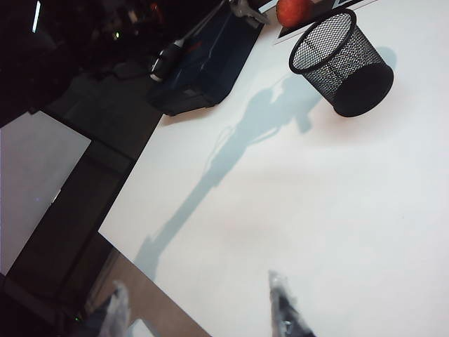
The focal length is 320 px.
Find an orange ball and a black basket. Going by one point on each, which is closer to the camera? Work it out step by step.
Orange ball: at (292, 12), depth ≈ 64.9 cm
Black basket: at (335, 57), depth ≈ 35.4 cm
Depths: 35.4 < 64.9
Closer to the camera: black basket
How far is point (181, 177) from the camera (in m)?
0.73
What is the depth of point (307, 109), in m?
0.50
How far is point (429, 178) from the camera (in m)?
0.30
